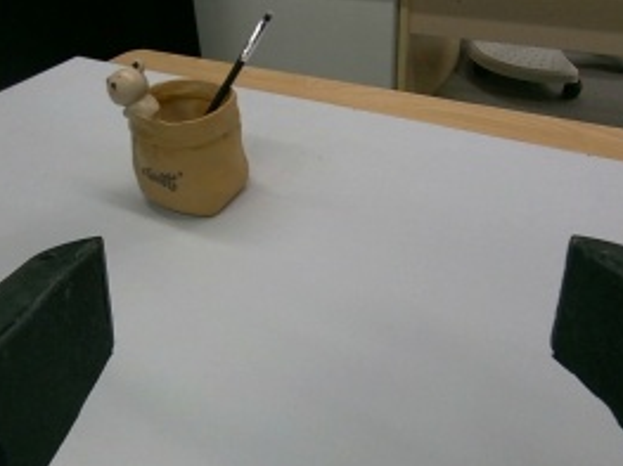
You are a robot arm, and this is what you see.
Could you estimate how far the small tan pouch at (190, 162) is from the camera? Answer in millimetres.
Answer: 343 millimetres
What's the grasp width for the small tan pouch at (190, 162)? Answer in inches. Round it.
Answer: 3 inches
